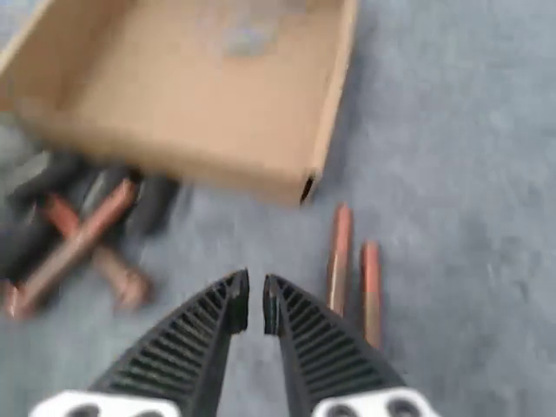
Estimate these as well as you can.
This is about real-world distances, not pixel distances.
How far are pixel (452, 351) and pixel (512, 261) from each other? 5.7 centimeters
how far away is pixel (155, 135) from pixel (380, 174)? 13.0 centimeters
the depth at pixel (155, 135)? 23.1 centimeters
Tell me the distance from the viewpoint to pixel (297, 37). 26.3 centimeters
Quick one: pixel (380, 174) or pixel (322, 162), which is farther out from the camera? Pixel (380, 174)
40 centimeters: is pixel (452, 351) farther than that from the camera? No
